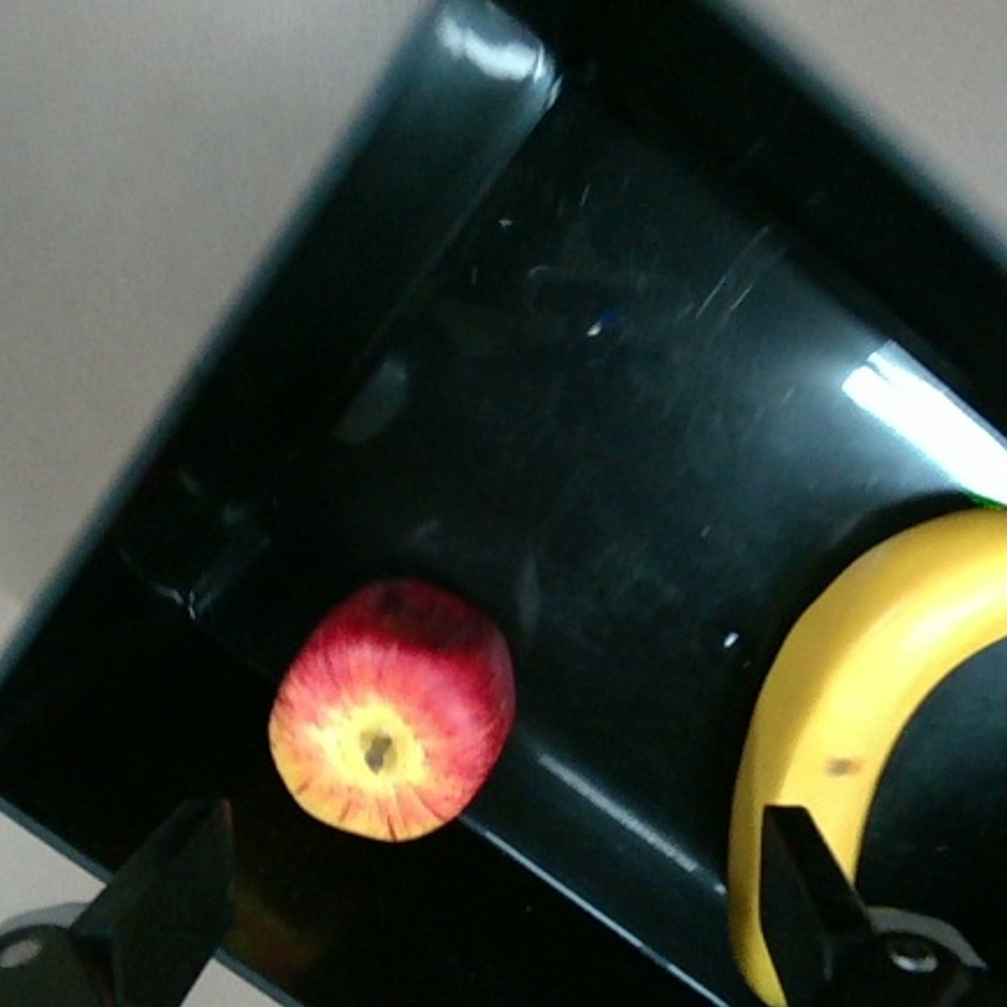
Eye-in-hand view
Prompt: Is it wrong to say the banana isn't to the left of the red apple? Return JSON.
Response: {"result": "no"}

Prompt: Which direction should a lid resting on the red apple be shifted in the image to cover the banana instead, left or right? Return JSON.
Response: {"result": "right"}

